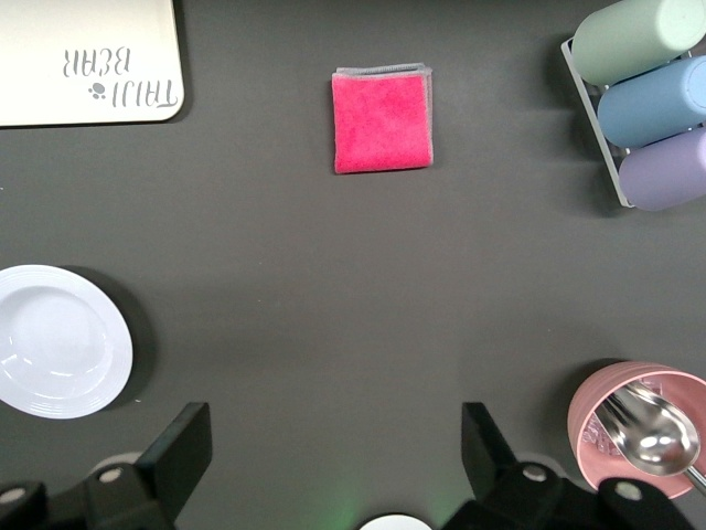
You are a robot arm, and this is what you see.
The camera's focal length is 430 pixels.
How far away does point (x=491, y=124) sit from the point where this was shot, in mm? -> 529 mm
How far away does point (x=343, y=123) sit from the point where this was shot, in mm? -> 510 mm
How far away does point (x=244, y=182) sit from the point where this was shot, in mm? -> 543 mm
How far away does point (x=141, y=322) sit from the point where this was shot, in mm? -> 586 mm
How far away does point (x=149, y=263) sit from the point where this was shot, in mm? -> 566 mm
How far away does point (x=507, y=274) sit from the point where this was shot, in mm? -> 573 mm
